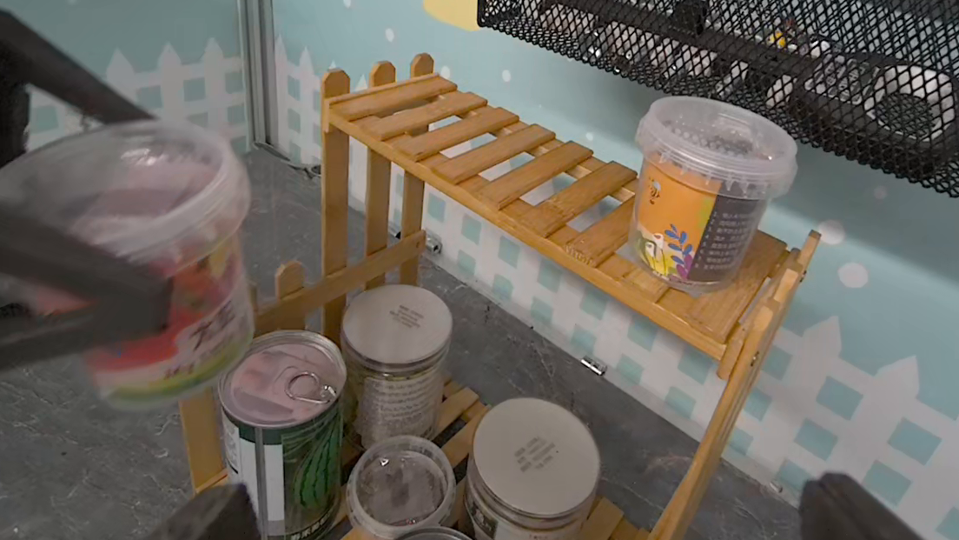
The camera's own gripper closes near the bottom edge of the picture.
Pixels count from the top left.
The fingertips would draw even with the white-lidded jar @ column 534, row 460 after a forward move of 20.2 cm.
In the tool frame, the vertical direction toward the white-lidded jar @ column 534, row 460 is down.
